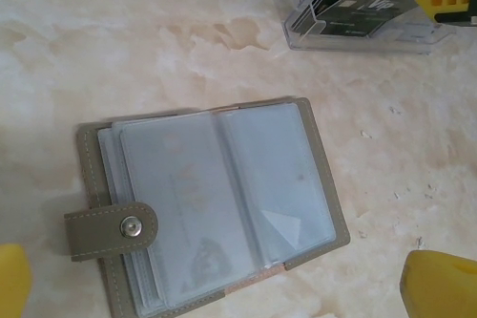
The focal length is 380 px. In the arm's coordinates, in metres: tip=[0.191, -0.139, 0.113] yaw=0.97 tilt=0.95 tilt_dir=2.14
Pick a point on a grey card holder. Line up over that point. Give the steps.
Grey card holder: at (211, 213)
Spot straight below the gripper: (112, 274)
Offset right in the picture ~ 0.049 m
Offset up in the picture ~ 0.031 m
Picture right, in the arm's axes = (cos(yaw), sin(yaw)) = (cos(0.97), sin(0.97)) = (0.565, 0.825)
Picture up, in the arm's axes = (-sin(yaw), cos(yaw)) = (-0.825, 0.565)
Move = offset right * picture right + offset up * picture up = 0.049 * (0.565, 0.825) + 0.031 * (-0.825, 0.565) = (0.002, 0.058) m
Goal = tip + move = (0.191, -0.139) + (0.002, 0.058) = (0.193, -0.081) m
Length of the move = sqrt(0.002**2 + 0.058**2) = 0.058 m
Lined up before moving (within 0.02 m)? 0.058 >= 0.02, so no
